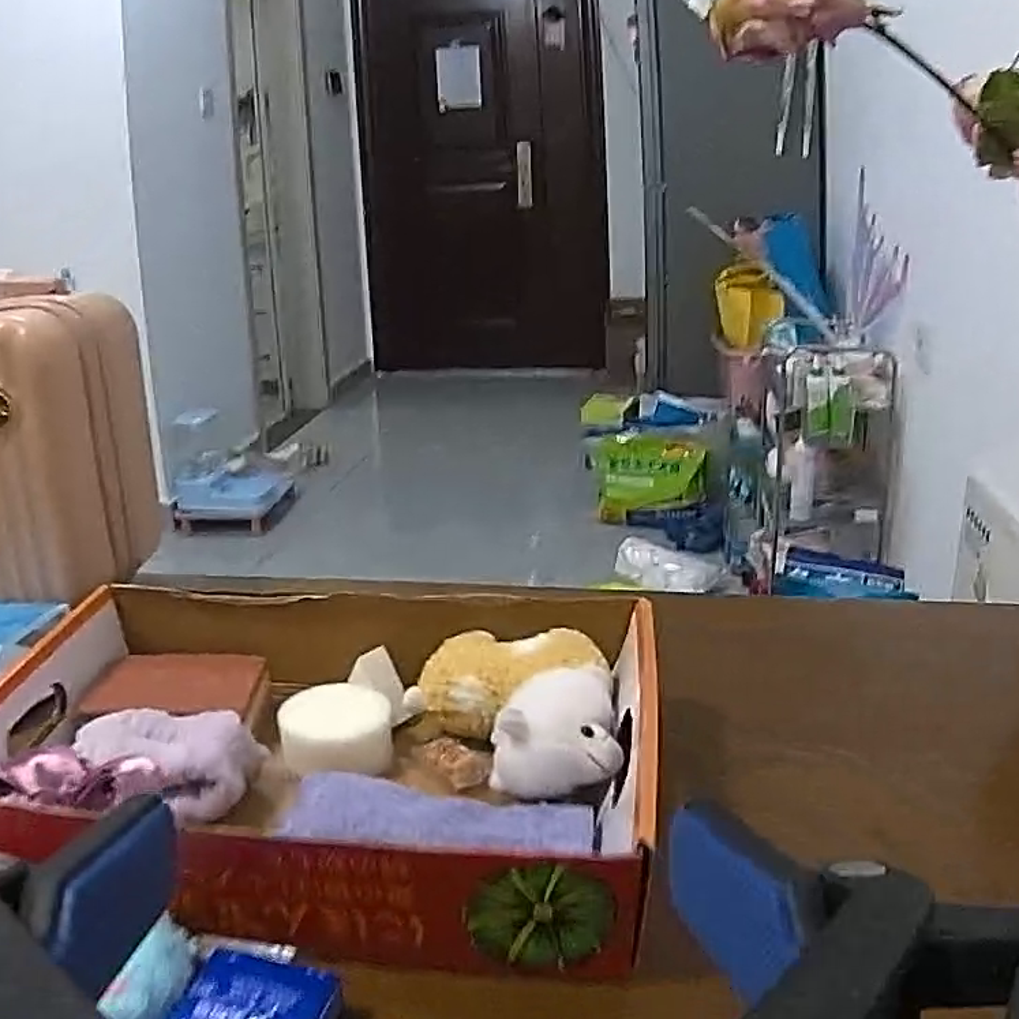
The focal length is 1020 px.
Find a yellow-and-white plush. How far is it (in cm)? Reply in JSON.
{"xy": [464, 686], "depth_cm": 52.6}
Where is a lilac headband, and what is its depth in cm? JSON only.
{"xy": [180, 746], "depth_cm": 48.3}
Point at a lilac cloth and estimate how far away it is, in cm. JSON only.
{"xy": [426, 815], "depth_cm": 43.9}
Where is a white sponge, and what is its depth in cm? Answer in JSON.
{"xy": [337, 733], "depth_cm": 51.0}
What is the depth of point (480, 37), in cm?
428.9
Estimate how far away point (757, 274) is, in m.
2.587
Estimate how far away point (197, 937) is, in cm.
40.5
